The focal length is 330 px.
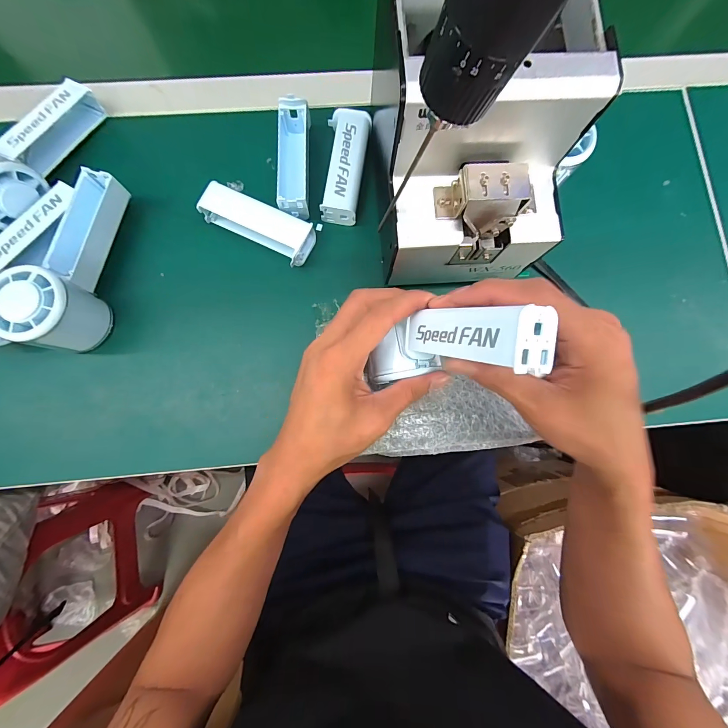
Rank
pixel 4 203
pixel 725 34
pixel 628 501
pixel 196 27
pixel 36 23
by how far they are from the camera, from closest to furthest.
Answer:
pixel 628 501 → pixel 4 203 → pixel 196 27 → pixel 725 34 → pixel 36 23

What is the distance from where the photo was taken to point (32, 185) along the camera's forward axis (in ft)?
0.947

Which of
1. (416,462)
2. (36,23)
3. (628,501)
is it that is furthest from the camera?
(36,23)

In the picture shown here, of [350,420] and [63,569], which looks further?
[63,569]

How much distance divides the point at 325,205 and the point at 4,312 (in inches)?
10.11

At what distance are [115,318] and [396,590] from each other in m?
0.408

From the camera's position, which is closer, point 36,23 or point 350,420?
point 350,420

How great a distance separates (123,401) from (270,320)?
14.7cm

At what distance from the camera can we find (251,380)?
0.298m

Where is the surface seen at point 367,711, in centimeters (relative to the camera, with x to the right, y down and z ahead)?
(0.3, 26.0, 24.8)

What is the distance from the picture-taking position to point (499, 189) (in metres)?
0.220

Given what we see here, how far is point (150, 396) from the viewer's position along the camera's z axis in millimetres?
294

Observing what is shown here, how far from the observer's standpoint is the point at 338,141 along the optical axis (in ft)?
1.010

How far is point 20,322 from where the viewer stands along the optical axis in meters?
0.241

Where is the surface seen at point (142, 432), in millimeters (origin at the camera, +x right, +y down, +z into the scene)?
(-193, 60, 289)

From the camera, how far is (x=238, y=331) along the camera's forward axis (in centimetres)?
30.6

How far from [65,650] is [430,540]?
0.768 meters

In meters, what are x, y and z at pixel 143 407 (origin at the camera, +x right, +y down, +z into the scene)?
(-0.194, 0.038, 0.292)

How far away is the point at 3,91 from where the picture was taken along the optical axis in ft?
1.809

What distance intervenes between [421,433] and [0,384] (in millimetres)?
379

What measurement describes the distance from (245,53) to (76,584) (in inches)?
58.59

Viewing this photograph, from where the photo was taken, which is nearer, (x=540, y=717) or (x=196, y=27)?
(x=540, y=717)

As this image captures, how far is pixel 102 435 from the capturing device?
0.956 feet
